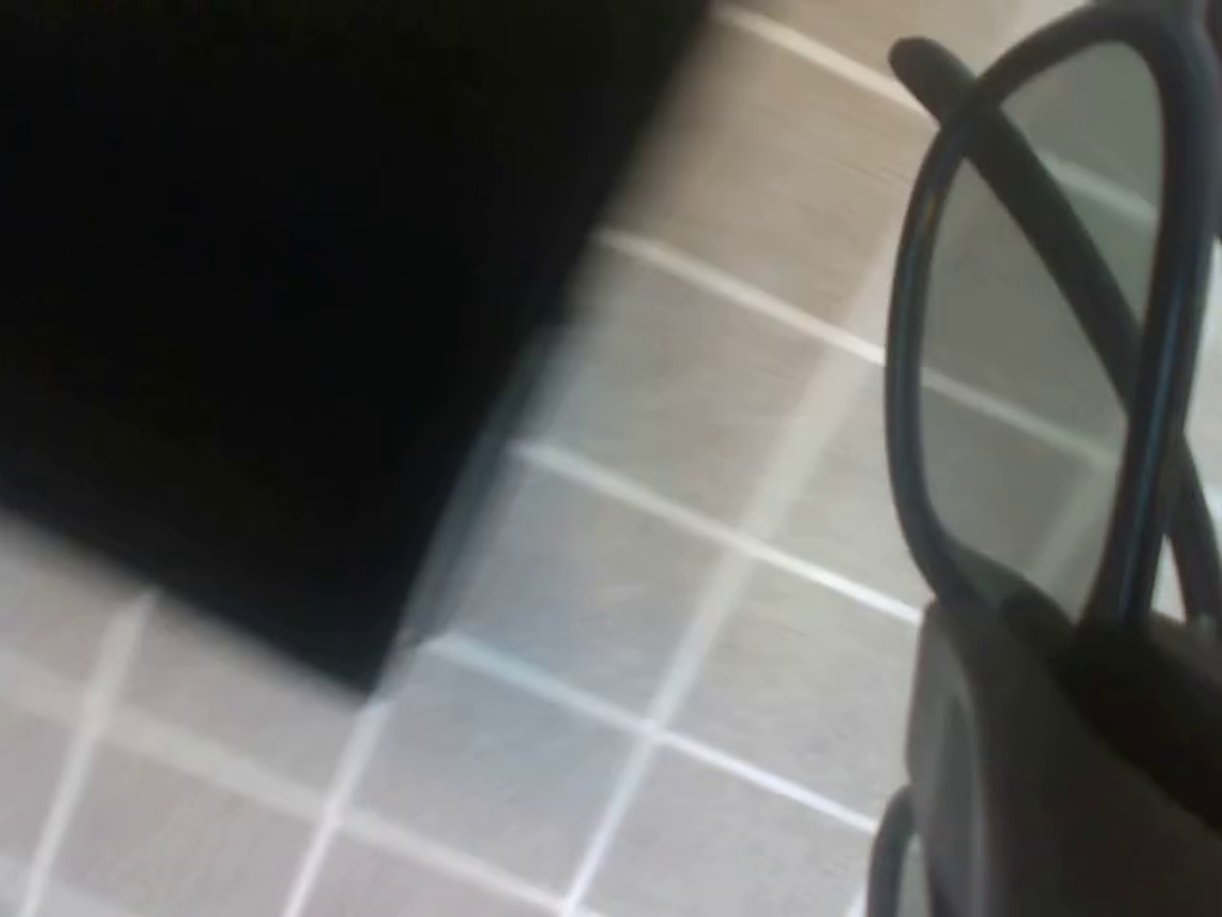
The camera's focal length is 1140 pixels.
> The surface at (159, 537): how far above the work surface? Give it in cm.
0.0 centimetres
